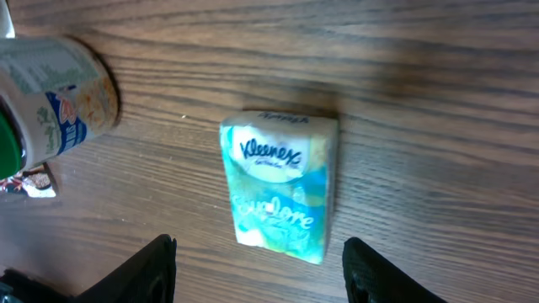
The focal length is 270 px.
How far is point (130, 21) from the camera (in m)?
0.15
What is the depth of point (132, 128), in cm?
18.8
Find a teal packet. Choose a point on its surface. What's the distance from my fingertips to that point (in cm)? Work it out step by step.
Where the fingertips would meet: pixel (266, 250), depth ≈ 9.5 cm
Teal packet: pixel (278, 144), depth ≈ 12.0 cm
Ahead = object depth − fingertip depth = 12.0 − 9.5 = 2.5 cm
Right of the fingertips ≈ 0.5 cm
Down from the fingertips ≈ -3.7 cm
Straight-line distance = √(ahead² + right² + down²) = √(2.5² + 0.5² + (-3.7)²) = 4.5 cm
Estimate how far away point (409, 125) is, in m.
0.12
